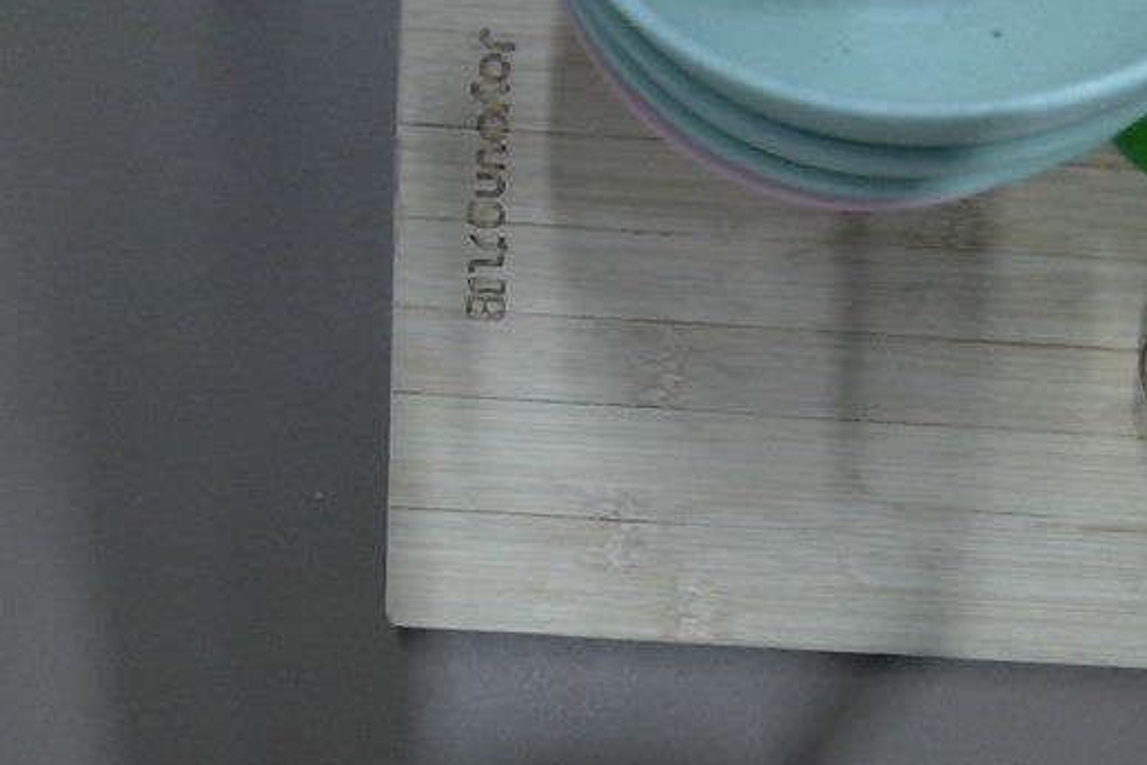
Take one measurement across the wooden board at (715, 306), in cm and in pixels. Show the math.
Physical size ~ 19.4 cm
Edge pixels: (397, 289), (1146, 331)
Size in the image = sqrt((1146 - 397)**2 + (331 - 289)**2) = 750 px
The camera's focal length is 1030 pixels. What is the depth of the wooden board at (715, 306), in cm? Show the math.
Distance = focal length * physical size / size in the image = 1030 * 19.4 / 750 = 26.6 cm
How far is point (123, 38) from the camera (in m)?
0.27
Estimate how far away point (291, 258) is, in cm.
28.1
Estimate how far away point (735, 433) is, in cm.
27.1
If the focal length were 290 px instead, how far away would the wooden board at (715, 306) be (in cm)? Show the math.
Distance = focal length * physical size / size in the image = 290 * 19.4 / 750 = 7.5 cm
